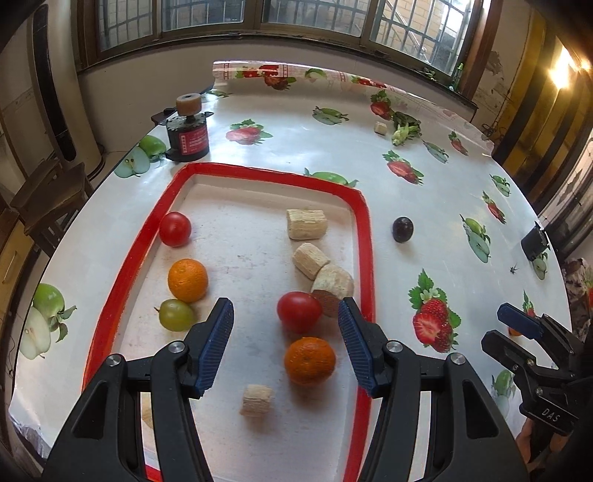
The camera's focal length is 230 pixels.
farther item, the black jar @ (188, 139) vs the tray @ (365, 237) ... the black jar
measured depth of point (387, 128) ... 43.6 cm
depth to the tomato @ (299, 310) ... 15.9 cm
